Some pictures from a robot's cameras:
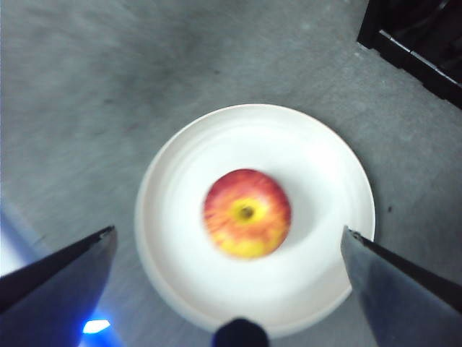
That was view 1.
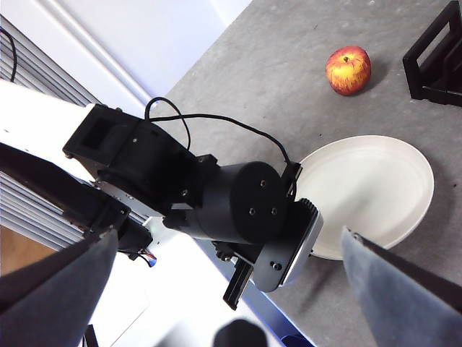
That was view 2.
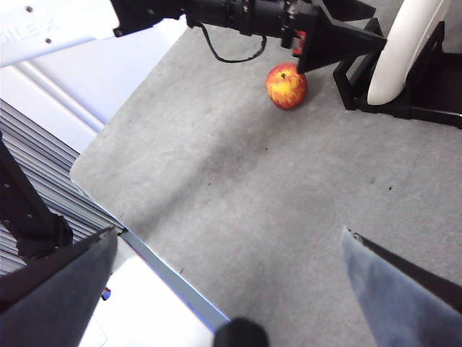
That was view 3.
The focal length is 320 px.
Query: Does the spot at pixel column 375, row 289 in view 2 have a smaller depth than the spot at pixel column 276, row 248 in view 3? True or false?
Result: true
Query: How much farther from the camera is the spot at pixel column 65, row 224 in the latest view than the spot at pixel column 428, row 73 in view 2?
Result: 8cm
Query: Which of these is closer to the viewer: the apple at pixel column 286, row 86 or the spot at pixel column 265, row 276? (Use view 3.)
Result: the spot at pixel column 265, row 276
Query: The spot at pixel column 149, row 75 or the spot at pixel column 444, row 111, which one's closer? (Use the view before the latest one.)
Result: the spot at pixel column 444, row 111
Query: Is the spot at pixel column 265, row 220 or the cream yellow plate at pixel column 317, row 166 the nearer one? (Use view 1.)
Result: the spot at pixel column 265, row 220
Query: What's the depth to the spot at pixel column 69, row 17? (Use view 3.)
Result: roughly 30cm
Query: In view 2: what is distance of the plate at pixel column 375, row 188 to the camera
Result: roughly 44cm
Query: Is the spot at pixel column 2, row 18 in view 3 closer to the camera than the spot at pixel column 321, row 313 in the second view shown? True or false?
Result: true
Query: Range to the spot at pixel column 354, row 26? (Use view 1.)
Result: roughly 33cm
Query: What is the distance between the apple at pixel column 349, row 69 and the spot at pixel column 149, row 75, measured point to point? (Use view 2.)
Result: roughly 117cm
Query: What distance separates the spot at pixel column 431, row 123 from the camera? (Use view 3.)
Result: roughly 44cm
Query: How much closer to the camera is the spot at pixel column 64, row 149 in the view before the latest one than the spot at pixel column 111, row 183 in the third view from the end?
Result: 8cm
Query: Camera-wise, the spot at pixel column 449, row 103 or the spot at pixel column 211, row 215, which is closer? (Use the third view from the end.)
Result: the spot at pixel column 211, row 215
